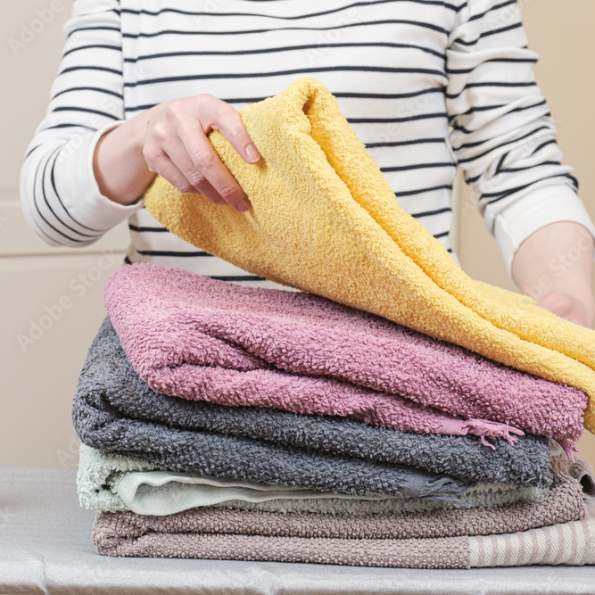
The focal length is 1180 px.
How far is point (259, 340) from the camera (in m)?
0.932
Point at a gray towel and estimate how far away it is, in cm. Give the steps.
Pixel: (276, 430)
Opposite edges: (77, 398), (551, 476)
Apparent size = √((551 − 77)² + (476 − 398)²) = 480 px
Real size ≈ 38.3 cm
Distance = focal length × real size / apparent size = 1180 × 38.3 / 480 = 94.2 cm
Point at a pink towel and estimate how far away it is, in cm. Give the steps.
Pixel: (322, 360)
Opposite edges: (108, 310), (579, 421)
Apparent size = √((579 − 108)² + (421 − 310)²) = 484 px
Real size ≈ 38.7 cm
Distance = focal length × real size / apparent size = 1180 × 38.7 / 484 = 94.4 cm
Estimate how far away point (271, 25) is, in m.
1.380
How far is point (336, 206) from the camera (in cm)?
93.1
